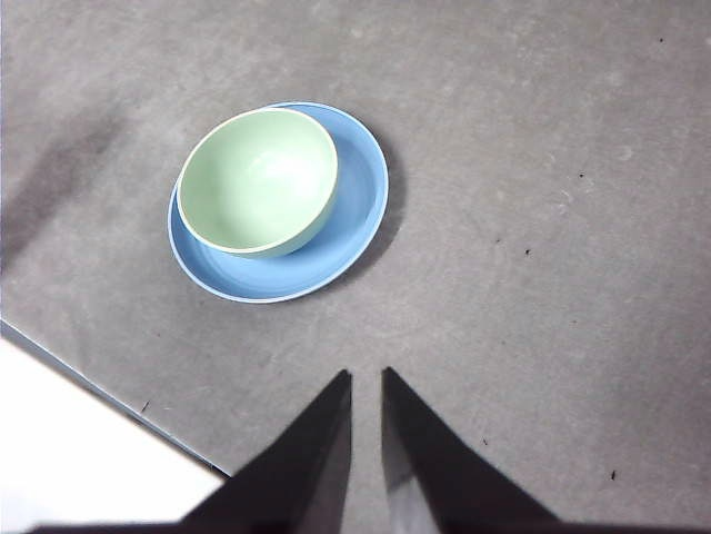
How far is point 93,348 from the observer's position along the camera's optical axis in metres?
0.44

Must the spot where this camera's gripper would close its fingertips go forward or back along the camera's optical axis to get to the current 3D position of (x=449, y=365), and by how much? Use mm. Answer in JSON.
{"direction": "forward", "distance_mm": 252}

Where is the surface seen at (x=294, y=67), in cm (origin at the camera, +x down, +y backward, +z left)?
(-20.8, -52.8, 7.3)

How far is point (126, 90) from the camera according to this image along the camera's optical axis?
0.56 metres

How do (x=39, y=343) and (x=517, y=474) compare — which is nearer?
(x=517, y=474)

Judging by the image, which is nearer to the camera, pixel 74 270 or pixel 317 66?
pixel 74 270

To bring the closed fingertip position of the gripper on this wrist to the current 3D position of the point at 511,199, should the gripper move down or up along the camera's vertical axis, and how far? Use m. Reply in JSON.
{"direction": "up", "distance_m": 0.085}

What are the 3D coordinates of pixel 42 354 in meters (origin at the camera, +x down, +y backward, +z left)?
(0.079, -0.449, 0.287)

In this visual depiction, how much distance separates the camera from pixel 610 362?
0.35 metres

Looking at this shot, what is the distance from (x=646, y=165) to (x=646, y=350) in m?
0.15

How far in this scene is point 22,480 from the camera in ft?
1.33

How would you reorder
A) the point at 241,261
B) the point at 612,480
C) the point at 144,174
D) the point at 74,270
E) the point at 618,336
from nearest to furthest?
the point at 612,480 → the point at 618,336 → the point at 241,261 → the point at 74,270 → the point at 144,174

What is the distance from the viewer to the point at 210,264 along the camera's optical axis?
17.40 inches

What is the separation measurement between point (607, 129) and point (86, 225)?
0.49 metres

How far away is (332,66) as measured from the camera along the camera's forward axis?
0.52m

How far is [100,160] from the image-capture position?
0.53m

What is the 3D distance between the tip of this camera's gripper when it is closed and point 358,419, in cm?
26.3

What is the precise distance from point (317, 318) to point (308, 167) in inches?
5.46

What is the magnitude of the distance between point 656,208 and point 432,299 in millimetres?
187

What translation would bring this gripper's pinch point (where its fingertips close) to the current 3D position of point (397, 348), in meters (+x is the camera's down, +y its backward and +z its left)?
(0.035, -0.264, -0.024)

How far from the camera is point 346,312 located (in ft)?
1.33

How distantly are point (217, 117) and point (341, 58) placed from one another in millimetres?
143

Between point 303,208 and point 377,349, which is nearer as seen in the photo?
point 377,349

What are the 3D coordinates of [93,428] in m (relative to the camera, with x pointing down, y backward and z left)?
(0.133, -0.411, 0.221)

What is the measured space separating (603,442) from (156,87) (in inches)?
21.54

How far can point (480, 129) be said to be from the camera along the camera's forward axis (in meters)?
0.45

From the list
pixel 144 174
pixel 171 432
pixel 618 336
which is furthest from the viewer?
pixel 144 174
